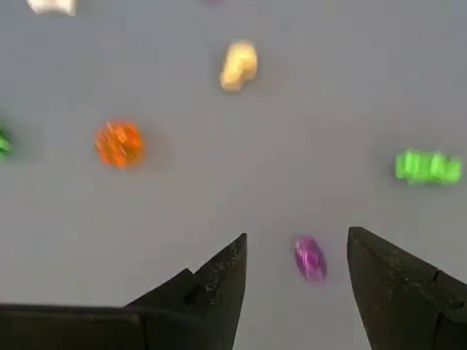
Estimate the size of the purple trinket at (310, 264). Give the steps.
True size: about 2.2 cm
Endpoints: (310, 236), (310, 280)
Apparent size = 280 - 236 = 44 px
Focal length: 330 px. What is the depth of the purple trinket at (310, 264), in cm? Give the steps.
Distance = focal length * true size / apparent size = 330 * 2.2 / 44 = 16.5 cm
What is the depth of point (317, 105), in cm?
18.3
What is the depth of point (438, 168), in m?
0.16
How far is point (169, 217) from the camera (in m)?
0.17
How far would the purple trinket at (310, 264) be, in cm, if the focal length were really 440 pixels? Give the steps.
Distance = focal length * true size / apparent size = 440 * 2.2 / 44 = 22.0 cm
